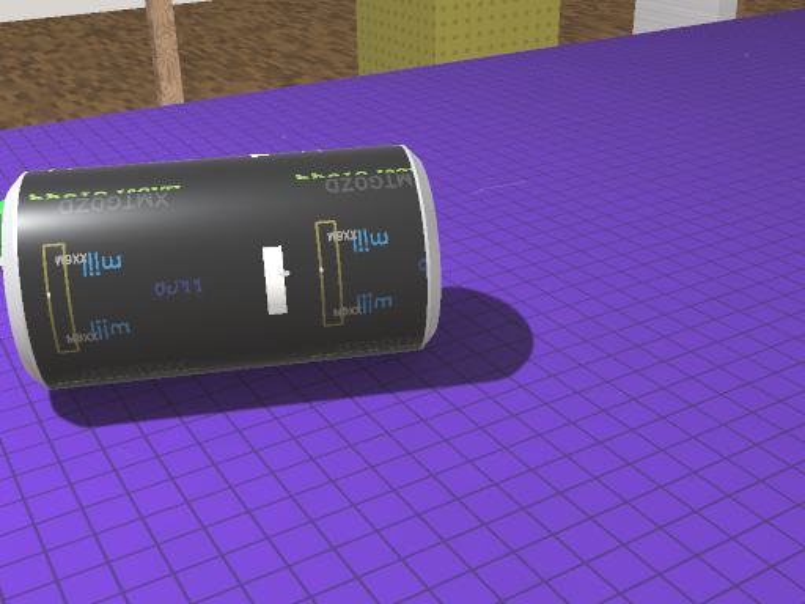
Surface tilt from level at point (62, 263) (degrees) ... 58
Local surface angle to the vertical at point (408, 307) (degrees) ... 8
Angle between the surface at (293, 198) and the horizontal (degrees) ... 36
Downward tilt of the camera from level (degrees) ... 26
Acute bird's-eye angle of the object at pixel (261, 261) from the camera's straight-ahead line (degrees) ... 80
